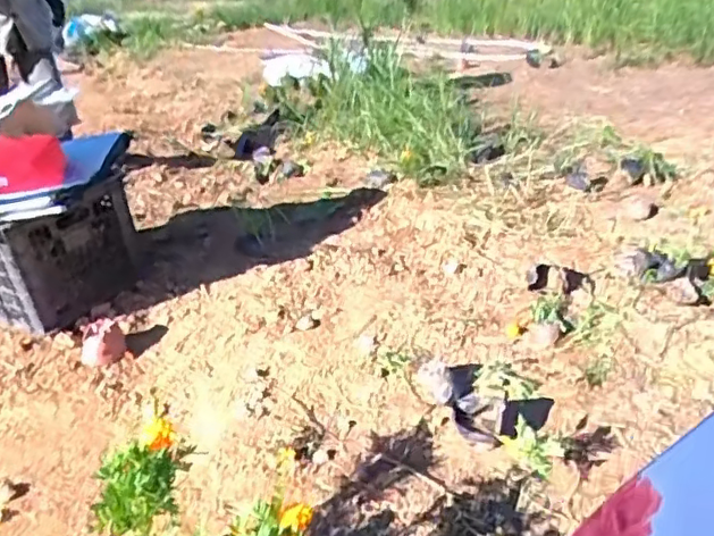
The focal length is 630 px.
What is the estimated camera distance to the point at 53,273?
1334 mm

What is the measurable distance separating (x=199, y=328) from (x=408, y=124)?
1160mm

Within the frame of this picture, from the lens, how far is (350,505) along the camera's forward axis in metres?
0.928

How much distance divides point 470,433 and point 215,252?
95.2 cm

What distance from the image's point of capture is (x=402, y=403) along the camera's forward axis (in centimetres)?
109.2

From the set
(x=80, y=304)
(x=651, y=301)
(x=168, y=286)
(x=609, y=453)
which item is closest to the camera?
(x=609, y=453)

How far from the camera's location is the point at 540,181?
184.4 cm

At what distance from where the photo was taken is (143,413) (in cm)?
117.2

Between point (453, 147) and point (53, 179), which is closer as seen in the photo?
point (53, 179)

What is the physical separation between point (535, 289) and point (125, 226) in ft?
3.205

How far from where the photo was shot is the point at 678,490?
14.9cm

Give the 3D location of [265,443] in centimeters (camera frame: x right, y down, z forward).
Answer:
(-15.2, 29.0, 104.2)

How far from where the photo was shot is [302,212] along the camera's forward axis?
79.43 inches

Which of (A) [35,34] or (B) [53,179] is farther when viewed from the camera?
(A) [35,34]

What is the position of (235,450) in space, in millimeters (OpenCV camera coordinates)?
(-200, 300, 1036)

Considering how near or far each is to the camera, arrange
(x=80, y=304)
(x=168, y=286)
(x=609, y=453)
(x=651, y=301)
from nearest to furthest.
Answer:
1. (x=609, y=453)
2. (x=651, y=301)
3. (x=80, y=304)
4. (x=168, y=286)

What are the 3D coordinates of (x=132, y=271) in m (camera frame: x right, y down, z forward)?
(-0.560, 0.010, 1.566)

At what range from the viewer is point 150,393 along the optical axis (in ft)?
4.001

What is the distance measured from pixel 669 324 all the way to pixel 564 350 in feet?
0.654

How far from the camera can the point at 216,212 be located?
1933 millimetres

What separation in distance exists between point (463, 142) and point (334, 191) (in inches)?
18.47

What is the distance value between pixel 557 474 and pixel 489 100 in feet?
6.960

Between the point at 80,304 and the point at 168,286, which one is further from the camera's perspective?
the point at 168,286
